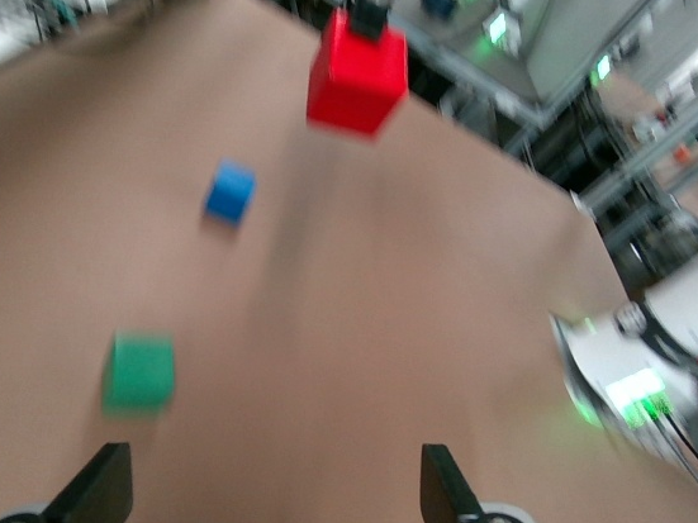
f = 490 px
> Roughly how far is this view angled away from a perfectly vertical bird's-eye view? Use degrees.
53
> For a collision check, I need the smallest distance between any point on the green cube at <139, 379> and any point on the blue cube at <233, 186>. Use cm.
22.4
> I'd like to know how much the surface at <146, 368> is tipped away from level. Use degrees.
2
